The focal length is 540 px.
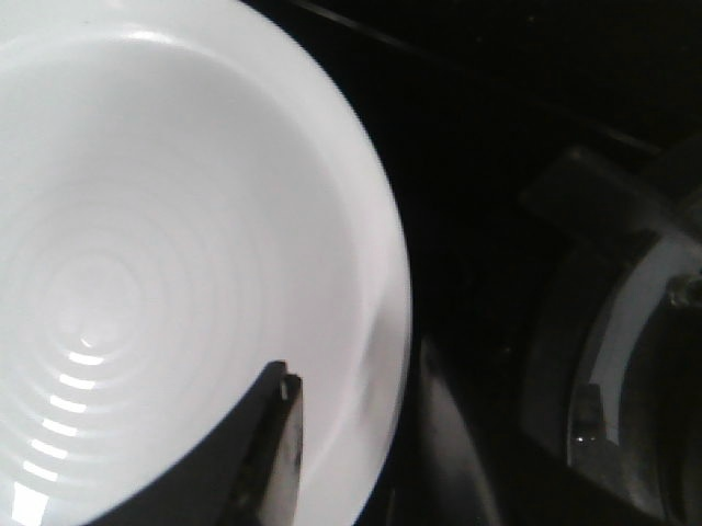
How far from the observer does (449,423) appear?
0.313ft

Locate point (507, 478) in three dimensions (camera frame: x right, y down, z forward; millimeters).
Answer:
(22, 31, 74)

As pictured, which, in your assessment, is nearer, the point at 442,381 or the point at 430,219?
the point at 442,381

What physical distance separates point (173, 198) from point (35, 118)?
45 millimetres

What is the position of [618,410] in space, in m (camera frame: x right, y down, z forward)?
(0.069, 0.041, 0.139)

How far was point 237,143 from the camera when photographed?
152 mm

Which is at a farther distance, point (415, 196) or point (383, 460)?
point (415, 196)

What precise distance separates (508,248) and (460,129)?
0.123ft

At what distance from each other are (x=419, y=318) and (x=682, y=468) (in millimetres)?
72

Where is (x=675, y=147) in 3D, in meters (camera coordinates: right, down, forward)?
(0.083, -0.026, 0.138)

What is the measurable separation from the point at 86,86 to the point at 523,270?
5.27 inches

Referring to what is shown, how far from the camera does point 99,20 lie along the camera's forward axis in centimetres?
15.2

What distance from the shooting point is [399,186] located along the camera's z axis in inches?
6.28

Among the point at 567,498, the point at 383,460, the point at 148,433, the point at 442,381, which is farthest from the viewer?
the point at 148,433

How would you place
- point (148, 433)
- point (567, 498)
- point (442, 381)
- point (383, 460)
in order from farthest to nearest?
point (148, 433) → point (383, 460) → point (442, 381) → point (567, 498)

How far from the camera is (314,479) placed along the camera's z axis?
13.5 cm

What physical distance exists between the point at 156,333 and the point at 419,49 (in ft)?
0.370

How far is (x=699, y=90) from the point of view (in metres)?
0.152

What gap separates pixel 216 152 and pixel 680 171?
12.2cm

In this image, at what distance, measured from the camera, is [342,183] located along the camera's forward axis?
0.455 ft

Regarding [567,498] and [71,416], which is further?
[71,416]

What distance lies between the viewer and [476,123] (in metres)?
0.158

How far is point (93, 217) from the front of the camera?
0.507 feet
